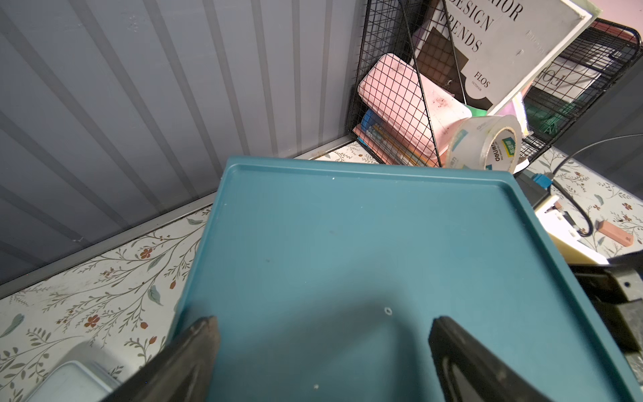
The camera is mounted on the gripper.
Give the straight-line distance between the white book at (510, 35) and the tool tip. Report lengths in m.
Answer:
Approx. 0.39 m
